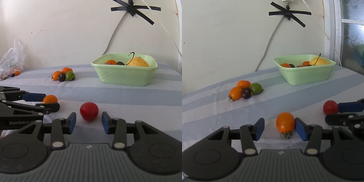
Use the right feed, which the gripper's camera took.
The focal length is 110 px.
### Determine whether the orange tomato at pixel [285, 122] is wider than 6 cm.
no

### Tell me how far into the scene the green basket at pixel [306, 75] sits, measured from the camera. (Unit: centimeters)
Roughly 25.9 cm from the viewpoint.

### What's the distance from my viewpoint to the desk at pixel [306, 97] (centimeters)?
22.7 cm.

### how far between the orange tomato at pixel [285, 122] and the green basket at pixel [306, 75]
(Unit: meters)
Best guess: 0.163 m.

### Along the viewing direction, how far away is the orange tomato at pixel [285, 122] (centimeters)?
It's about 13.5 cm away.

